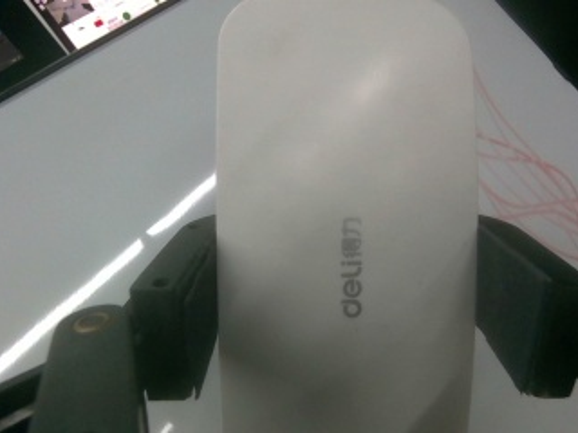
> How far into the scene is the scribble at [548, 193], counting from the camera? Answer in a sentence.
The scribble at [548, 193] lies at roughly 0.202 m from the camera.
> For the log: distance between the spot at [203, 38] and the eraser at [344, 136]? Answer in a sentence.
The eraser at [344, 136] lies at a distance from the spot at [203, 38] of about 0.124 m.
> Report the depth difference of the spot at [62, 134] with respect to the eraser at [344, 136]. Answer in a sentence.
The front-to-back separation from the eraser at [344, 136] back to the spot at [62, 134] is 0.073 m.
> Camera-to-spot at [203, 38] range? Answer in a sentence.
The distance between the lens and the spot at [203, 38] is 0.182 m.
